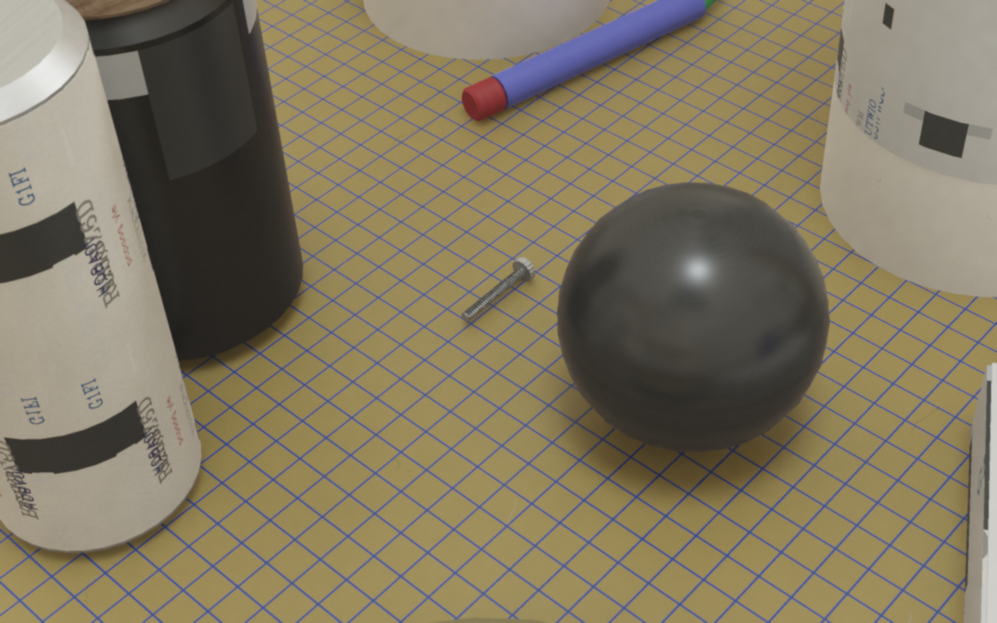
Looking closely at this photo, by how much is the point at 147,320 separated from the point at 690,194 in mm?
129

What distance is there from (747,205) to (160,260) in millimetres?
148

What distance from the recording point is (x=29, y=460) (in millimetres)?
343

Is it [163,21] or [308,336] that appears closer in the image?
[163,21]

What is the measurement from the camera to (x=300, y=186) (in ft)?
1.55

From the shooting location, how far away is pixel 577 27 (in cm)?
52.2

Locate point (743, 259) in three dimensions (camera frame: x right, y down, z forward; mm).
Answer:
(56, -12, 345)

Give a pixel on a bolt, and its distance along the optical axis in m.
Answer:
(519, 272), 0.432 m

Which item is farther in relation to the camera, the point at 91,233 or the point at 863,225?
the point at 863,225

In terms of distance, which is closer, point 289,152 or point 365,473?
point 365,473

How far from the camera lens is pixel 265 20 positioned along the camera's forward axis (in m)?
0.54

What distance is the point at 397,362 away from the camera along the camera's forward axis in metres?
0.41

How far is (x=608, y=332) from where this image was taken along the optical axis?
0.35m

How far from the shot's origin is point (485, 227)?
1.489 ft

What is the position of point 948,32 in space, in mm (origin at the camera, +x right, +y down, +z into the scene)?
(111, -69, 373)

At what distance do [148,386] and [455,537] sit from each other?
0.272 ft

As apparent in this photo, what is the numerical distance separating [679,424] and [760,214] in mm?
53

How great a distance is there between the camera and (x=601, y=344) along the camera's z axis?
1.155 feet
